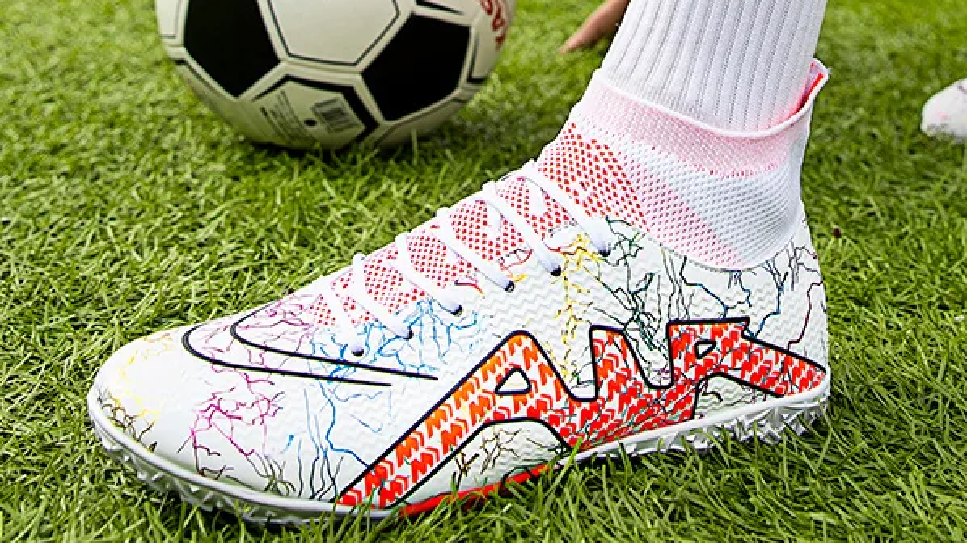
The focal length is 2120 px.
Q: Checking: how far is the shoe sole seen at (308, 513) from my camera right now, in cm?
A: 80.9 centimetres
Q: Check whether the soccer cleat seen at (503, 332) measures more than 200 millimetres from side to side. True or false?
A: false
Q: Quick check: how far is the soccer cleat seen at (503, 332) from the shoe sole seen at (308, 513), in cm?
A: 10.1 centimetres
